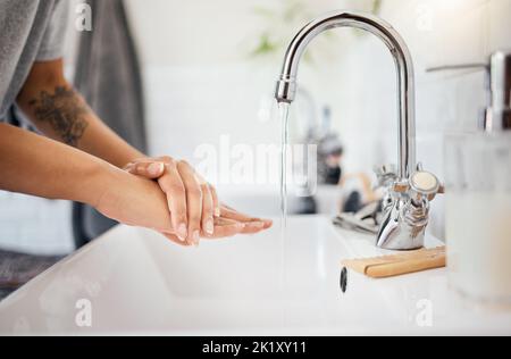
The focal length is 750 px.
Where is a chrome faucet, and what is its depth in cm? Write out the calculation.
Location: (409, 174)
Edge pixels: (332, 13), (422, 244)
Apparent size = sqrt((422 - 332)^2 + (244 - 13)^2) = 248 px
Actual size ≈ 28.0 cm
Depth = focal length * actual size / apparent size = 750 * 28.0 / 248 = 84.7 cm
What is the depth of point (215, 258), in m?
1.080
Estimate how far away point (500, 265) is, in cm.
67.9
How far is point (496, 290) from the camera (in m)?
0.681
